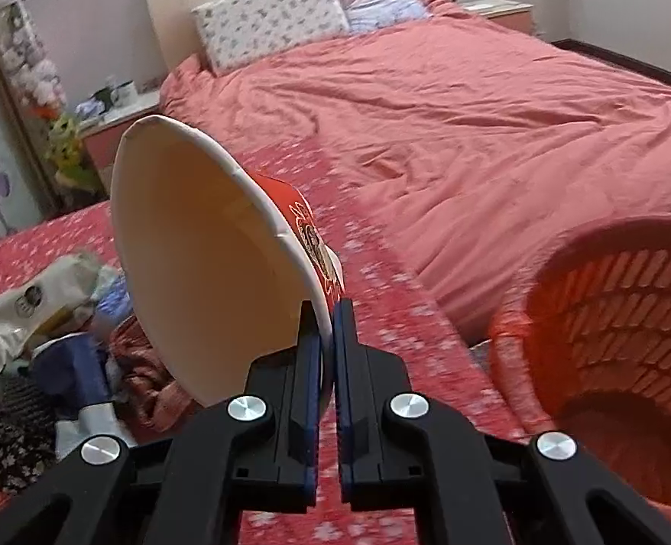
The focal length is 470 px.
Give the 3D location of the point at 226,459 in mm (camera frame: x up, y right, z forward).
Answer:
(-30, -17, 70)

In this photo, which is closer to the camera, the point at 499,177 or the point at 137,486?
the point at 137,486

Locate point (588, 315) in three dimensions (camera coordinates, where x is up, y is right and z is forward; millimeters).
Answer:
(-47, 233, 394)

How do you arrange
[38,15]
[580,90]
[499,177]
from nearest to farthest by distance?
[499,177]
[580,90]
[38,15]

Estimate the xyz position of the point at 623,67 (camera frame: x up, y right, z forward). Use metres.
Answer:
(1.201, 1.824, 2.344)

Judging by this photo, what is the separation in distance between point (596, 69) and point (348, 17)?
1.222 m

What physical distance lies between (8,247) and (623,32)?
10.251ft

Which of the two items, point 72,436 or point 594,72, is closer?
point 72,436

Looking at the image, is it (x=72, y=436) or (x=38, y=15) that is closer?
(x=72, y=436)

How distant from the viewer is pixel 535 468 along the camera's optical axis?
0.068 m

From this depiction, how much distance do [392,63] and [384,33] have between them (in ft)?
1.332

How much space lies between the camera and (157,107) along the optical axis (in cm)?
186.5

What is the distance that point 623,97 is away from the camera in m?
1.037

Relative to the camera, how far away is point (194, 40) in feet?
6.492

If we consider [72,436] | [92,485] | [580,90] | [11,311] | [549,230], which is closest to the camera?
[92,485]

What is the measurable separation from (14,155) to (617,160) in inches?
96.99

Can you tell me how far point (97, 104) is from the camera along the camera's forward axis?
6.189ft

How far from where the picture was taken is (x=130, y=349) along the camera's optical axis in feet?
0.919

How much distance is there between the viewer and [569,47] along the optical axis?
2.670 m

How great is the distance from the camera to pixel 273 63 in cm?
182.9

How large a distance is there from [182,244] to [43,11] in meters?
2.446

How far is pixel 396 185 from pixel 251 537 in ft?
2.578

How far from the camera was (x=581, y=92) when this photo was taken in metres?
1.107
